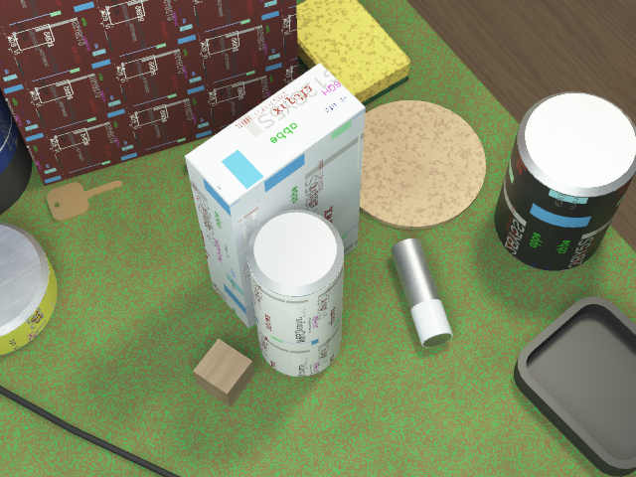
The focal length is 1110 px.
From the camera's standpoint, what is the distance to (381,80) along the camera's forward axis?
2.595 feet

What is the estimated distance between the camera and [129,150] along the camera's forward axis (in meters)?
0.78

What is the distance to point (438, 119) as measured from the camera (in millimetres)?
796

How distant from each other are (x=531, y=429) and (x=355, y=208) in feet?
0.58

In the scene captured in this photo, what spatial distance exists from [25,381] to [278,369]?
0.16 meters

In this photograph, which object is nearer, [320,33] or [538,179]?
[538,179]

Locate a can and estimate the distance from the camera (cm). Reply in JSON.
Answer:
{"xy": [297, 290], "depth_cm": 59.6}

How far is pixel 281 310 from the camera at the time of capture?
0.62 meters

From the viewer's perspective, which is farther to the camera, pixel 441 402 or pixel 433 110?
pixel 433 110

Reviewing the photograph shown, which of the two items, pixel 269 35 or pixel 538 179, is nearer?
pixel 538 179

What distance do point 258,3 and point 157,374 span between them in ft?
0.80

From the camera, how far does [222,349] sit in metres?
0.69

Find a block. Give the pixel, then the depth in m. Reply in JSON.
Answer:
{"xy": [224, 373], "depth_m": 0.687}

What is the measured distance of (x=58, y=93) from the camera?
0.69m

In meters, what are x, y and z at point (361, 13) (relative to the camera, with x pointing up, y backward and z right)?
(0.164, -0.814, 0.032)

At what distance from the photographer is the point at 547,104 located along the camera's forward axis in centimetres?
67.5

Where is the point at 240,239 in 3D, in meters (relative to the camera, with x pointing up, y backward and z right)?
(-0.001, -0.619, -0.043)

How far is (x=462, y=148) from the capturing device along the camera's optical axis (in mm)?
785

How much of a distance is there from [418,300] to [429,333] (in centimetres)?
2.3
